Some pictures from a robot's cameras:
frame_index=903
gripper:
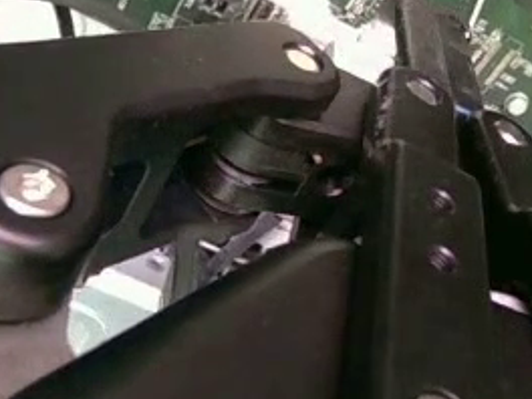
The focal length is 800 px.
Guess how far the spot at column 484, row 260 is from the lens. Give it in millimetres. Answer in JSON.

{"answer_mm": 86}

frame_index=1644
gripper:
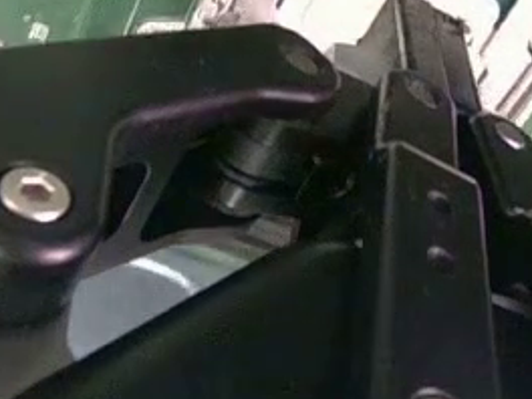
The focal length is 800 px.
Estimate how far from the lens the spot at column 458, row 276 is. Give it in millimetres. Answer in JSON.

{"answer_mm": 82}

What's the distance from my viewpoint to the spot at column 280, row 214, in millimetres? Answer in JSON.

{"answer_mm": 112}

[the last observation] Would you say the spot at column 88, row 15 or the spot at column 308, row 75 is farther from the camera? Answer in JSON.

{"answer": "spot at column 88, row 15"}

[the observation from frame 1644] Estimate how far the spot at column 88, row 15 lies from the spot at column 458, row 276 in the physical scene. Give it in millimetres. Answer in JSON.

{"answer_mm": 137}

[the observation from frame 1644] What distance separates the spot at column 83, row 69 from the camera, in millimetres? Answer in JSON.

{"answer_mm": 90}

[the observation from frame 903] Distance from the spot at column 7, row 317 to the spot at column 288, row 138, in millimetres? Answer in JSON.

{"answer_mm": 48}

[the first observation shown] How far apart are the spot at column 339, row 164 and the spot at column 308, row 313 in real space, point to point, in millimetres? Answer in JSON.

{"answer_mm": 40}

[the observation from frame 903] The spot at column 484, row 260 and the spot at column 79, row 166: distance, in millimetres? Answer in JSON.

{"answer_mm": 43}

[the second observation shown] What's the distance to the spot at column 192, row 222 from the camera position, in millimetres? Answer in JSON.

{"answer_mm": 108}

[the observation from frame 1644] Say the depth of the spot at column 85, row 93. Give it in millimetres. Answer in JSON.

{"answer_mm": 88}

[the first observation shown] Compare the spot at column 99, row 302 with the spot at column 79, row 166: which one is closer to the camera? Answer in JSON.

{"answer": "spot at column 79, row 166"}

